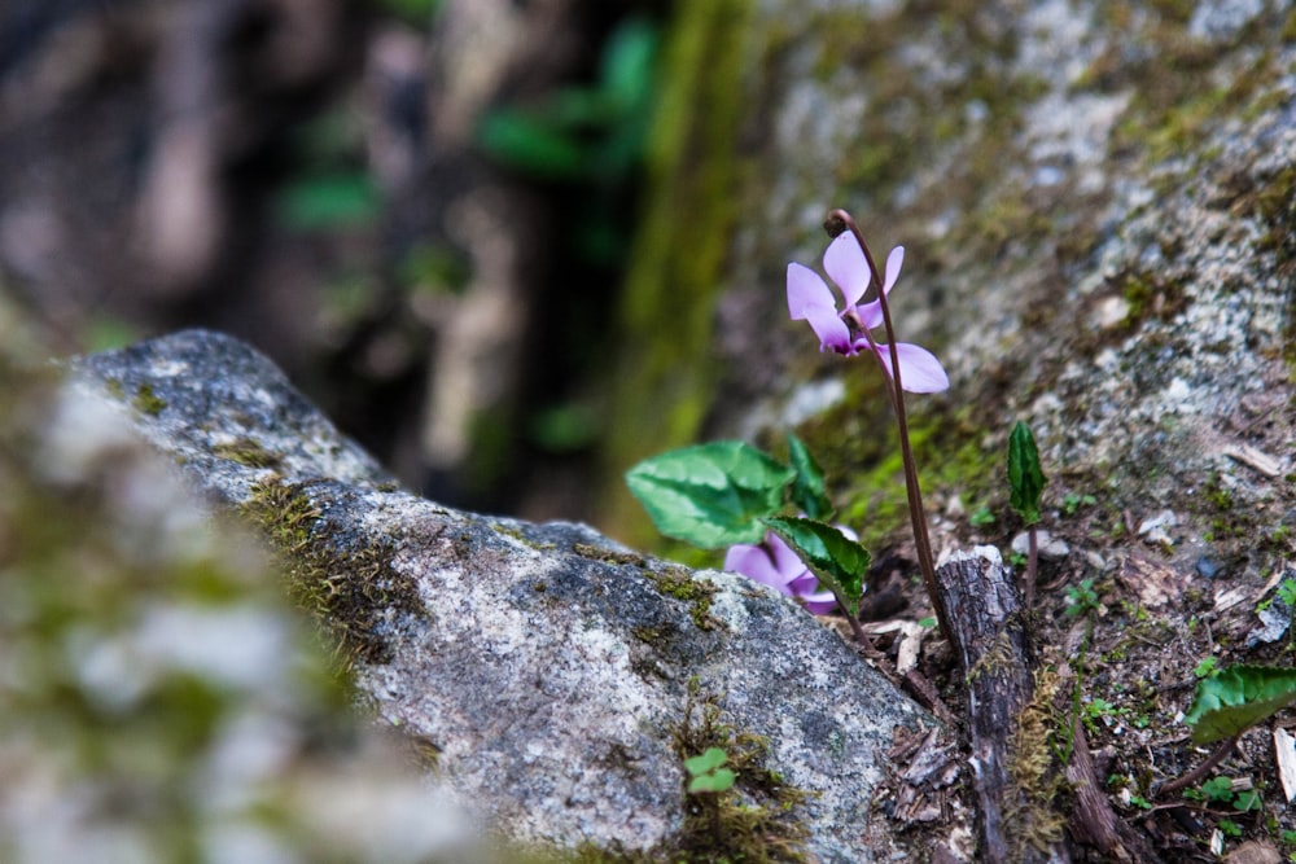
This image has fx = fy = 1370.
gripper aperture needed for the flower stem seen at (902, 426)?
0.002 m
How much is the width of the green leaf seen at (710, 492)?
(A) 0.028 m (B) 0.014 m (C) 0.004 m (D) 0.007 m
(A) 0.028 m
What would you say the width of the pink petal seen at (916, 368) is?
0.010 m
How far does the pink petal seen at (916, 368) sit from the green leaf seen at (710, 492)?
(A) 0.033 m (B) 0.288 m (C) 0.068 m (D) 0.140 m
(C) 0.068 m
